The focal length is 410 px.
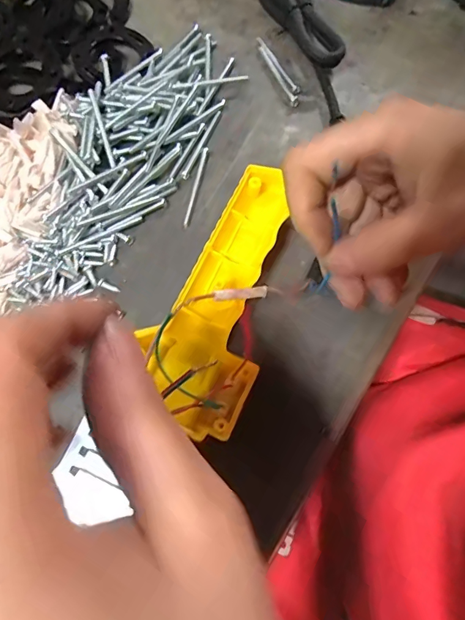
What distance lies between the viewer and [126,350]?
10.9 centimetres

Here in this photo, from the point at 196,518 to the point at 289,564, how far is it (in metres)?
0.341

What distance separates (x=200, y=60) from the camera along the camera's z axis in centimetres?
29.5

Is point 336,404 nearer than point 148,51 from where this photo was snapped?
Yes

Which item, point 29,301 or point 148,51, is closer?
point 29,301

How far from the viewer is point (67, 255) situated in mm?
253

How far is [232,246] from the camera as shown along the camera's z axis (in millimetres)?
246

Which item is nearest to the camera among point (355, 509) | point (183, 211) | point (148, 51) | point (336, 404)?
point (336, 404)

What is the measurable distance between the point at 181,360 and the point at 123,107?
6.85 inches

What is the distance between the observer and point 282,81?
29.2cm

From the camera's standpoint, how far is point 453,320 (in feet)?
1.337

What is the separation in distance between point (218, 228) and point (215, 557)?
184 mm

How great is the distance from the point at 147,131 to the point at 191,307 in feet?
0.432

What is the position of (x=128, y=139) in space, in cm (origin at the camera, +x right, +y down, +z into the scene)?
(-7.1, -11.6, 27.7)

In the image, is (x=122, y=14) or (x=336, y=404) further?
(x=122, y=14)

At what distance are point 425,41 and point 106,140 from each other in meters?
0.247

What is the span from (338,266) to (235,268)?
0.233ft

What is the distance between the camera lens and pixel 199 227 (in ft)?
0.865

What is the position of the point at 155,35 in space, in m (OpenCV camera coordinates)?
(-0.059, -0.212, 0.315)

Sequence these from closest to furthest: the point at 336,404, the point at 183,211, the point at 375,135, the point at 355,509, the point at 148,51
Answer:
1. the point at 375,135
2. the point at 336,404
3. the point at 183,211
4. the point at 148,51
5. the point at 355,509

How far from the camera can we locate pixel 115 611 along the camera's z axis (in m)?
0.067

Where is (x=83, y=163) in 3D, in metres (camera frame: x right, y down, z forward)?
(-0.095, -0.094, 0.261)

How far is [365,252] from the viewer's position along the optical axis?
0.580 ft
